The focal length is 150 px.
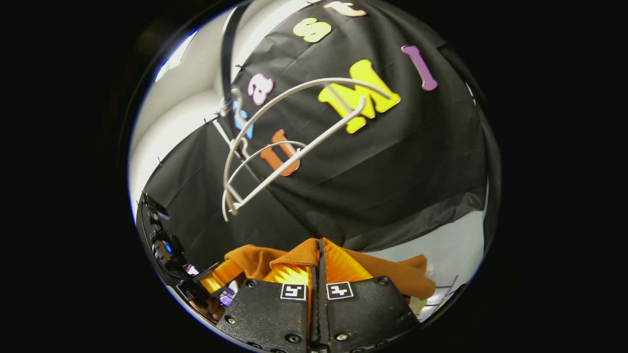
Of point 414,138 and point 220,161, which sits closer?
point 414,138

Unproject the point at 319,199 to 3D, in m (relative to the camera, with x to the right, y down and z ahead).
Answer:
(0.034, 0.080, 0.964)

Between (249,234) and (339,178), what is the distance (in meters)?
0.93

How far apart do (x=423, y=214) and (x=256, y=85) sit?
1499 mm

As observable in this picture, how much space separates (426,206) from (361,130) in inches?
29.03

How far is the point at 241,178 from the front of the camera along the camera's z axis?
956mm

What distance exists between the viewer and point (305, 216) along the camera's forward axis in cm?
104.8

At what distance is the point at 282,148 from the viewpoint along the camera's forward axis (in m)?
0.86

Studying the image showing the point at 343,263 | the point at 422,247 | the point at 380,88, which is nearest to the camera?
the point at 343,263

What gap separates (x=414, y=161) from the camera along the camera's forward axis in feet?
1.99

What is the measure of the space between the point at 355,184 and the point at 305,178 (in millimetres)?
304

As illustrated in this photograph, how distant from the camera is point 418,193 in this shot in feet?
2.42

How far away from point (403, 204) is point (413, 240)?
0.42m

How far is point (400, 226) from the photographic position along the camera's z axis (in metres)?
1.00

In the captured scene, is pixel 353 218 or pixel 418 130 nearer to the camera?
pixel 418 130

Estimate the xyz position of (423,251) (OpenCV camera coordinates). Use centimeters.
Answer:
(80.8, 53.1, 75.0)

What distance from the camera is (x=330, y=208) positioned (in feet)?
3.29

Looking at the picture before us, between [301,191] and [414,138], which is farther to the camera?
[301,191]

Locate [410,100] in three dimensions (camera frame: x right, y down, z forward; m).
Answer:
(0.413, -0.426, 0.399)

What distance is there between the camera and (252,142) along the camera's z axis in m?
0.88

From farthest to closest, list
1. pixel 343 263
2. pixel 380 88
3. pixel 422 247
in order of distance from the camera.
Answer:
pixel 422 247, pixel 380 88, pixel 343 263

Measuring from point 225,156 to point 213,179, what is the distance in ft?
0.91

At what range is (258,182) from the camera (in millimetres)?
989
